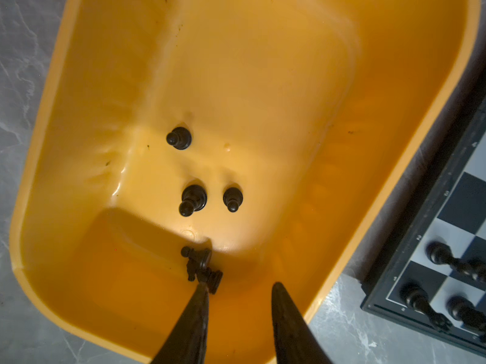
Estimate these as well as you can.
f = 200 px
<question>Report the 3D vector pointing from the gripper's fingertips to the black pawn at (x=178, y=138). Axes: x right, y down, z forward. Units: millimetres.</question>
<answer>(-42, -76, 45)</answer>
